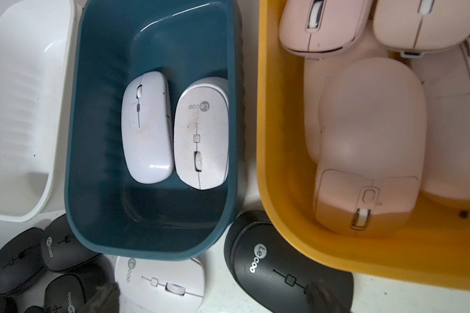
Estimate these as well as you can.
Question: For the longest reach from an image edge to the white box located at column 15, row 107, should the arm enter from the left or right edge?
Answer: Right

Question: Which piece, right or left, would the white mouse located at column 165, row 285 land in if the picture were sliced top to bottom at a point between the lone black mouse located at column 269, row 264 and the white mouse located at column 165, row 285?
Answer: Left

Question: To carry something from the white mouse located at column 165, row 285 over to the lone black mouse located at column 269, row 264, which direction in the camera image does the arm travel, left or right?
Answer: Right

